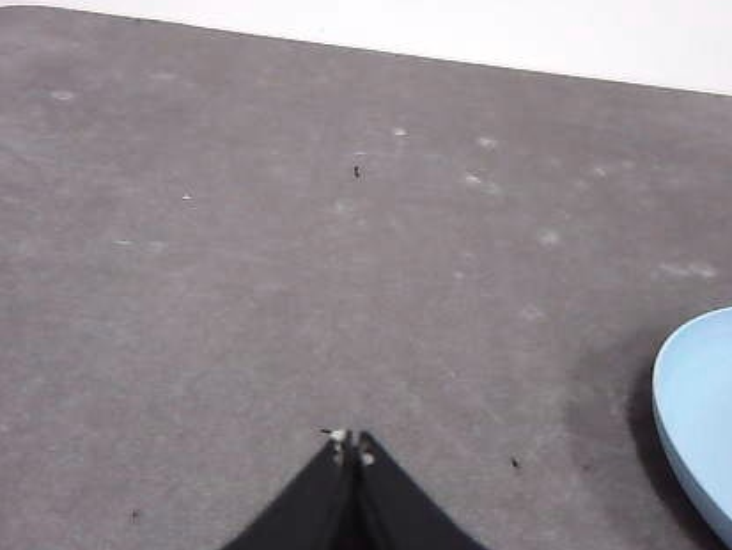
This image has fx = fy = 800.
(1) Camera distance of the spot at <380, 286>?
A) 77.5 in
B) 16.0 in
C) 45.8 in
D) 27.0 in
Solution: B) 16.0 in
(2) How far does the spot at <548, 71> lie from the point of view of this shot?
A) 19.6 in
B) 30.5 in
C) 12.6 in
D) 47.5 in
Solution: B) 30.5 in
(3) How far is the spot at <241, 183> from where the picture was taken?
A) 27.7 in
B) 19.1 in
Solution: B) 19.1 in
